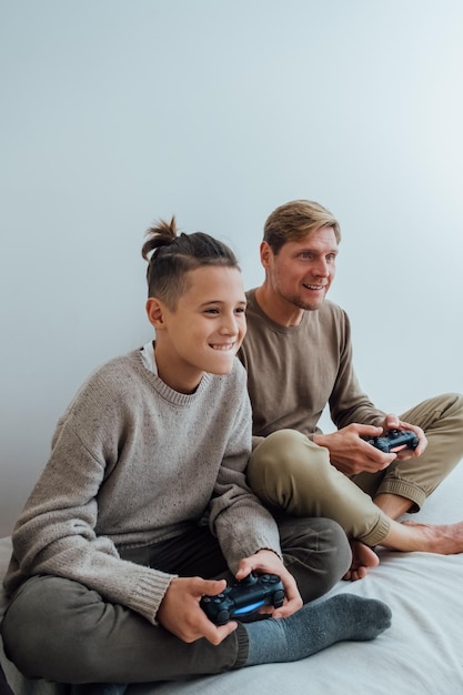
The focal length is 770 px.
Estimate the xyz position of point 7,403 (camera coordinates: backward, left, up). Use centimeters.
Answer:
(-150, 44, -11)

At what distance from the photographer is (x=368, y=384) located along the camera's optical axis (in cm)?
212

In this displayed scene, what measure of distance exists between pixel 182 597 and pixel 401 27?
161 cm

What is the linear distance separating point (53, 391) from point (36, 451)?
0.13 metres

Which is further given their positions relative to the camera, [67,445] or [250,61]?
[250,61]

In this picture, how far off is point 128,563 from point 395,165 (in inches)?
55.1

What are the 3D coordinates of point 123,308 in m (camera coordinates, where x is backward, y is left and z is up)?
(-1.60, 0.22, 0.08)

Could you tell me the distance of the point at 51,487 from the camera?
1.07m

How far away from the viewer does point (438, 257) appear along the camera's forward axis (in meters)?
2.19

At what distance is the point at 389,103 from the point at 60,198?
971 mm

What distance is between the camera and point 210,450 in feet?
4.09

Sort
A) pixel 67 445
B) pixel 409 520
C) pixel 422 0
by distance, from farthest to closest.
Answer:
1. pixel 422 0
2. pixel 409 520
3. pixel 67 445

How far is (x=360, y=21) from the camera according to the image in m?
1.93

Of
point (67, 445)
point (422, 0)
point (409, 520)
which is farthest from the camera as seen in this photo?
point (422, 0)

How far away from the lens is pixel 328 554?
1.16 meters

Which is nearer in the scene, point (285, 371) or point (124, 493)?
point (124, 493)

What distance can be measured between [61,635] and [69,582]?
8cm

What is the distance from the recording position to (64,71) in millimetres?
1453

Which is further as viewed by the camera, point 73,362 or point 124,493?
point 73,362

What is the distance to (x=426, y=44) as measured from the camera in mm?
2033

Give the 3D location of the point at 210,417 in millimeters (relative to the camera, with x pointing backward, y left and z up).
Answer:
(-1248, 34, -114)

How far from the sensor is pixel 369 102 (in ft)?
6.49

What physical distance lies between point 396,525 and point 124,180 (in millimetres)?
843
